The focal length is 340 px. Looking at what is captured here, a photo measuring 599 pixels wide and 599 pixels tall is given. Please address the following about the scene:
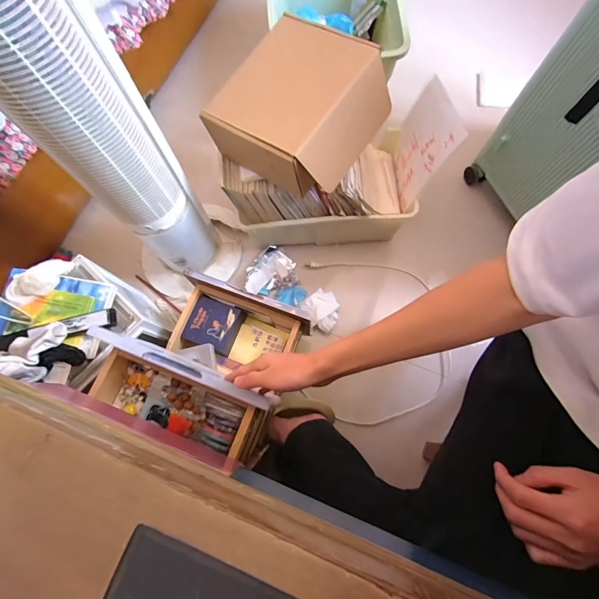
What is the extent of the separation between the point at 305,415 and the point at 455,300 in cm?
49.5

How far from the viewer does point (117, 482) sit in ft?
0.53

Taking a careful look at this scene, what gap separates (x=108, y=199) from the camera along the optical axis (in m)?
0.61

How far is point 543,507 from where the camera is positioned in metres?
0.30

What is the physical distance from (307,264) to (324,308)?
5.96 inches

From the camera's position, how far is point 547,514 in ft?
0.97

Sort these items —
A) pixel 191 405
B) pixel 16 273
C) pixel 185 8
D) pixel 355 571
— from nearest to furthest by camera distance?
pixel 355 571
pixel 191 405
pixel 16 273
pixel 185 8

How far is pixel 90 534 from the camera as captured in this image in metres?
0.16

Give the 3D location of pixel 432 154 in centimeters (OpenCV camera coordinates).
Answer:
(30.8, -33.8, 77.8)

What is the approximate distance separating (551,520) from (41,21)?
2.318 feet

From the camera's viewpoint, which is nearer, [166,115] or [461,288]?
[461,288]

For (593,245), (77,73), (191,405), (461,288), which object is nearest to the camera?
(593,245)

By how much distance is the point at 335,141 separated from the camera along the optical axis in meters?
0.66

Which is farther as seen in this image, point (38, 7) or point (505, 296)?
point (38, 7)

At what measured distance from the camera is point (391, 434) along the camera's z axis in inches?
33.29

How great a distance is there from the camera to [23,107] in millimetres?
416

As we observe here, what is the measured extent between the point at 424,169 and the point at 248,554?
858mm

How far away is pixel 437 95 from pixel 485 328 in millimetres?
704

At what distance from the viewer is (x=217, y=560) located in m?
0.15

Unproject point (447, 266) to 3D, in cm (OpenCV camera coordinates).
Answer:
(43.0, -9.6, 97.1)

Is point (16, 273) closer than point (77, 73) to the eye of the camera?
No

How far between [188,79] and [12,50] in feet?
3.39

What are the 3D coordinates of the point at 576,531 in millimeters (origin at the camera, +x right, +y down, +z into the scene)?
(236, 197, 286)
